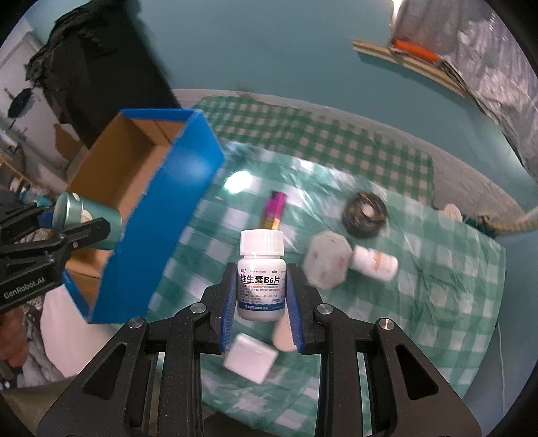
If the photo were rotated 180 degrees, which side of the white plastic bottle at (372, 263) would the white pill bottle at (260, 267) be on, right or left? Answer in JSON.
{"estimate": "right"}
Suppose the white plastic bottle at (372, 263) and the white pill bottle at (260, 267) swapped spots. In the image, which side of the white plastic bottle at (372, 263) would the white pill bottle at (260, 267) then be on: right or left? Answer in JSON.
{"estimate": "right"}
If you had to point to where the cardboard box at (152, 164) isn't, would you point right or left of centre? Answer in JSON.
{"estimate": "right"}
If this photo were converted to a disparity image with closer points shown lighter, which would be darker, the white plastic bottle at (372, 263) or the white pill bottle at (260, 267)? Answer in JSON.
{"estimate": "the white plastic bottle"}
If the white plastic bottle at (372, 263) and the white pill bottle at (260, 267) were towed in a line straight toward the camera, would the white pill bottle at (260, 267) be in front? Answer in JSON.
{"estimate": "yes"}
